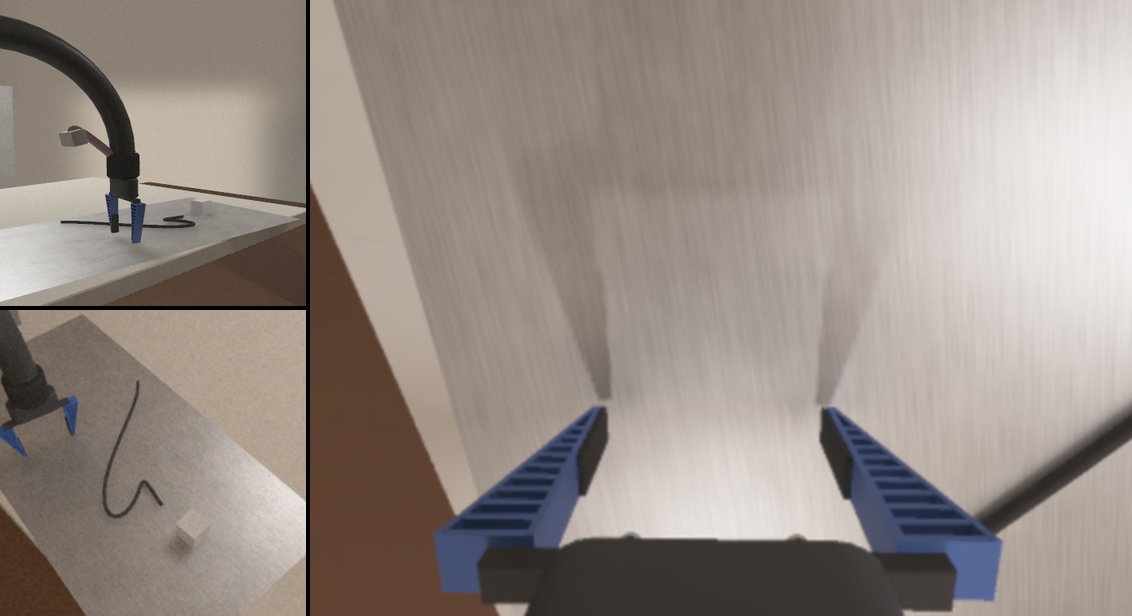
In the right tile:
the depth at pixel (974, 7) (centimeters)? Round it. Around 15 cm.
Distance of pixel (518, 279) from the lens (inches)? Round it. Roughly 7 in.
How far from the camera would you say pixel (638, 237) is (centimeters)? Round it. Around 17 cm.
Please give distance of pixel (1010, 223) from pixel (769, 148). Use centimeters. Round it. I'd say 8 cm.
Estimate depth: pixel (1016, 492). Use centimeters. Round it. The camera is 19 cm from pixel (1016, 492).
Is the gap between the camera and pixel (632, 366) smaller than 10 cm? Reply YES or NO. NO.
